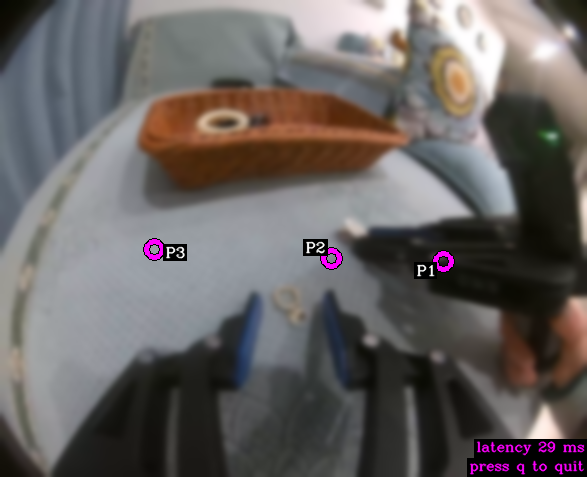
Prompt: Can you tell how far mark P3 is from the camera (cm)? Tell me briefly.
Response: Looks like 13.9 cm.

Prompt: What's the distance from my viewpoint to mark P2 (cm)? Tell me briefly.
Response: Maybe 15.9 cm.

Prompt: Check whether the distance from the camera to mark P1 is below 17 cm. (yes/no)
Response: Yes.

